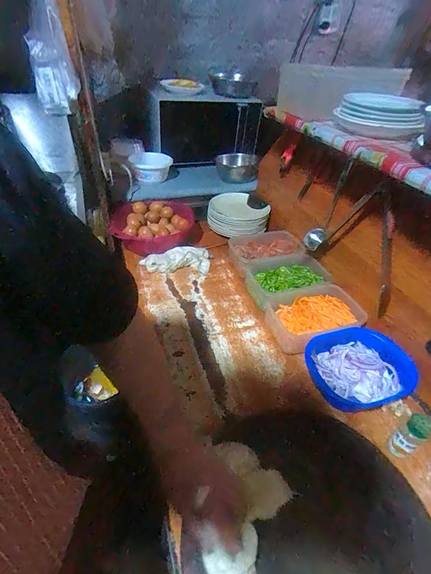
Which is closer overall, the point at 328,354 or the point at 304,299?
the point at 328,354

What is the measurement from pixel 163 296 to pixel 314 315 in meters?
0.42

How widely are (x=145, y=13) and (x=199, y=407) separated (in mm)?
1388

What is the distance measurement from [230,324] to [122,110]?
3.711ft

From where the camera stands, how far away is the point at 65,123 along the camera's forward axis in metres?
0.78

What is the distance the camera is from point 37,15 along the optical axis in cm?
64.0

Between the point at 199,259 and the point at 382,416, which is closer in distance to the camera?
the point at 382,416

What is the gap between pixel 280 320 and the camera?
75.7 cm

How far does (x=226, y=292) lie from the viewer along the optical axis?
886mm

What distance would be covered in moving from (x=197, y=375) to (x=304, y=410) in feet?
0.78

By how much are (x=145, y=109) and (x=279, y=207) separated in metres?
0.71

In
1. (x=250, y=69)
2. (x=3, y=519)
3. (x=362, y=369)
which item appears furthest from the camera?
(x=250, y=69)

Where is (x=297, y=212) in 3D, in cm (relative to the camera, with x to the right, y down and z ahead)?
(29.2, -26.4, 105.0)

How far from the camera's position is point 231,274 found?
0.94m

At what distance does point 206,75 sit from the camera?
124.9cm

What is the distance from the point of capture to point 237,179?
3.921 ft

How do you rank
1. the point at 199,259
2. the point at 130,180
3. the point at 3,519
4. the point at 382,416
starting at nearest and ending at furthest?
the point at 3,519
the point at 382,416
the point at 199,259
the point at 130,180

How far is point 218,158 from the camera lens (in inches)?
49.80

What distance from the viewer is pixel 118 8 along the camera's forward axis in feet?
3.78

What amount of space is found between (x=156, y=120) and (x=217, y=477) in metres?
1.29

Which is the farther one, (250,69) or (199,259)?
(250,69)

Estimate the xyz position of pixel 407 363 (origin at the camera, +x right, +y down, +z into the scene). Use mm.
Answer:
(417, 166, 641)

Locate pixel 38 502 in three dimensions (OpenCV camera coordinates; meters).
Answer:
(-0.132, 0.162, 0.222)
